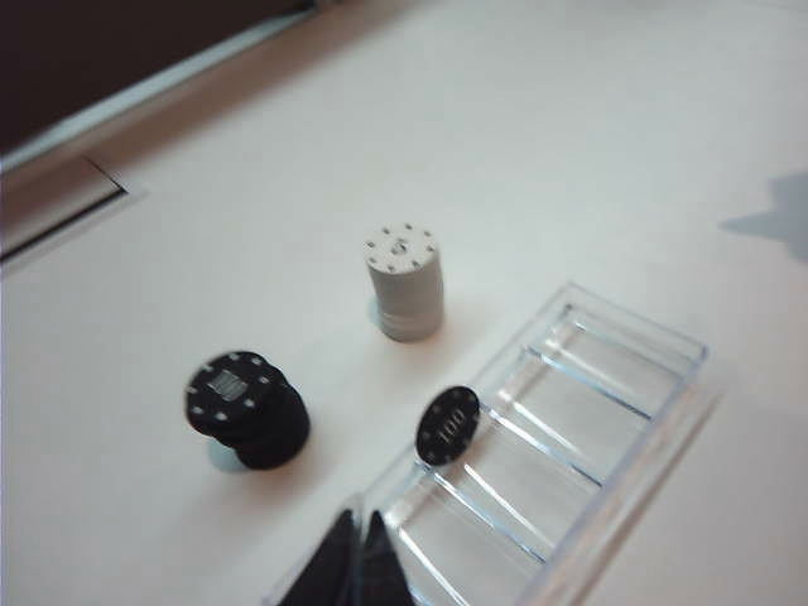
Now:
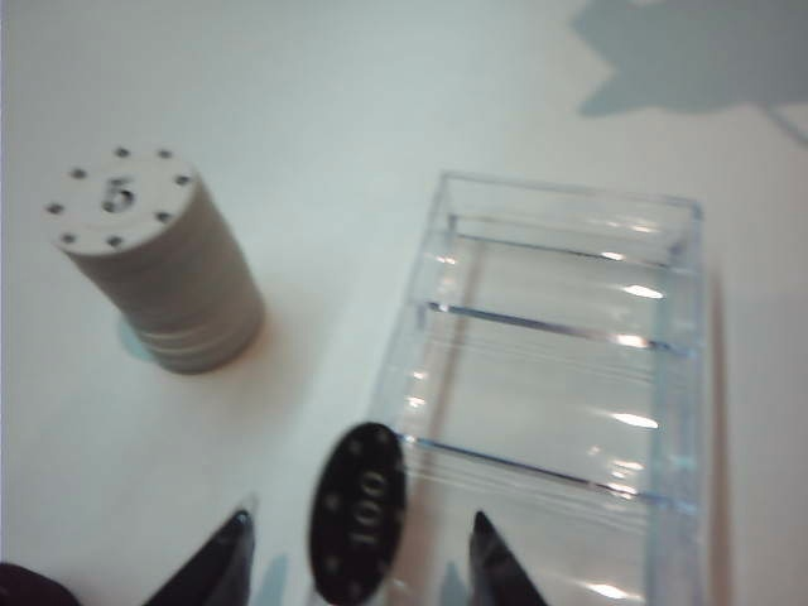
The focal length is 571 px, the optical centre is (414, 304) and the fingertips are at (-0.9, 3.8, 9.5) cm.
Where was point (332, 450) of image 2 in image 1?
[445, 391]
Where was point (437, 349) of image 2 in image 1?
[524, 375]
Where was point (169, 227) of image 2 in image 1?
[416, 270]
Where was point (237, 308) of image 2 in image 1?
[431, 315]
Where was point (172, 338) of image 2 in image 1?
[394, 319]
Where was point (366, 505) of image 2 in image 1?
[451, 424]
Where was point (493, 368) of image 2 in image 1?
[551, 395]
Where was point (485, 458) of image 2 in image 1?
[523, 440]
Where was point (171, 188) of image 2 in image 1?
[423, 251]
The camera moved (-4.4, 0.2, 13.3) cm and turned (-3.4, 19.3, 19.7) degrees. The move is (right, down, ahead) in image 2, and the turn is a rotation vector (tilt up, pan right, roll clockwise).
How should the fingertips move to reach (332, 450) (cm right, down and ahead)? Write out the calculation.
In image 1: (445, 391)
Lens distortion: small
Without the rotation = (445, 391) rotated by (3.4, -19.3, -19.7) degrees = (276, 377)
Parallax in y = 377 - 450 = -73 px
Pixels from centre = 377 - 304 = 73 px
Depth = (focal length × move down - pixels from centre × move ahead) / parallax = (571 × 0.2 - 73 × 13.3) / (-73) = (114.2 - 970.9) / (-73) = -856.7 / (-73) = 11.7 cm
Right of the camera = (x - centre x) × depth / focal length = (332 - 414) × 11.7 / 571 = -1.7 cm
Down from the camera = (y - centre y) × depth / focal length = (450 - 304) × 11.7 / 571 = 3.0 cm
Offset = (right, down, depth) - fingertips = (-1.7, 3.0, 11.7) - (-0.9, 3.8, 9.5) = (-0.8, -0.8, 2.2) cm
Would the fingertips close on that exact spot? no
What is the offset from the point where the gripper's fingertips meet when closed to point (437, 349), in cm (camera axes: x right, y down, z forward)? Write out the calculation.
In image 1: (524, 375)
Lens distortion: small
Without the rotation = (524, 375) rotated by (3.4, -19.3, -19.7) degrees = (345, 333)
Parallax in x = 345 - 437 = -92 px
Pixels from centre = 345 - 414 = -69 px
Depth = (focal length × move right - pixels from centre × move ahead) / parallax = (571 × (-4.4) - (-69) × 13.3) / (-92) = (-2512.4 - (-917.7)) / (-92) = -1594.7 / (-92) = 17.3 cm
Right of the camera = (x - centre x) × depth / focal length = (437 - 414) × 17.3 / 571 = 0.7 cm
Down from the camera = (y - centre y) × depth / focal length = (349 - 304) × 17.3 / 571 = 1.4 cm
Offset = (right, down, depth) - fingertips = (0.7, 1.4, 17.3) - (-0.9, 3.8, 9.5) = (1.6, -2.4, 7.8) cm
Would the fingertips close on that exact spot? no
